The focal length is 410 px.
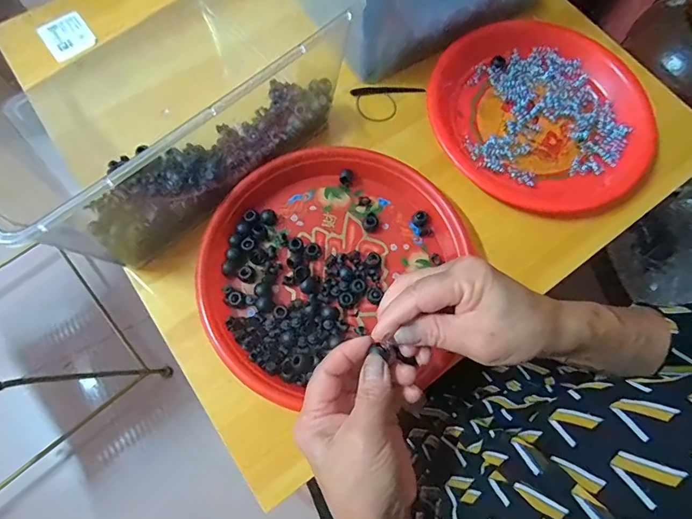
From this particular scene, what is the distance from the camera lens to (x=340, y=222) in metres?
0.400

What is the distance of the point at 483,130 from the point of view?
44.1 centimetres

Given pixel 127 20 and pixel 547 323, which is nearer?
pixel 547 323

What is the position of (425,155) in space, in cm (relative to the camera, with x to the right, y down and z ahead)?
(8.1, -10.5, 41.8)

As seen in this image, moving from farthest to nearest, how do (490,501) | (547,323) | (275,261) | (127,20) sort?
(127,20) > (275,261) > (547,323) > (490,501)

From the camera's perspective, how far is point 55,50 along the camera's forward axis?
46.5 centimetres

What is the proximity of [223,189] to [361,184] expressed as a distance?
0.436ft

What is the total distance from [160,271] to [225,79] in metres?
0.222

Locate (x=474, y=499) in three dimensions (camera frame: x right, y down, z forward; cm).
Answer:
(7.4, 13.9, 23.7)

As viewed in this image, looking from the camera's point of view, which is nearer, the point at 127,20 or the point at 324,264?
the point at 324,264

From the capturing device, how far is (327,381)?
27.4 cm

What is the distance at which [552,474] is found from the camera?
21.7cm

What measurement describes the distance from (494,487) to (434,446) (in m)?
0.123

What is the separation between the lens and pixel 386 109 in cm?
44.5

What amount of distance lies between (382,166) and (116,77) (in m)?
0.318

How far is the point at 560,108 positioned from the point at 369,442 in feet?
1.343

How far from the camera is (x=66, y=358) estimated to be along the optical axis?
0.851 metres

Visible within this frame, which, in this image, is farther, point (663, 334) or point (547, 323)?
point (663, 334)

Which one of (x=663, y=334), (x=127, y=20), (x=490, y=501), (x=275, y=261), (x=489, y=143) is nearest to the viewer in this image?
(x=490, y=501)

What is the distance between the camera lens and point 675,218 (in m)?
0.865

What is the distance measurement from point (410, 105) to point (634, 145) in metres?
0.239

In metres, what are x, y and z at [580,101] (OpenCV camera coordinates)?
(0.259, -0.174, 0.453)

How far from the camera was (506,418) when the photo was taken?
0.303 meters
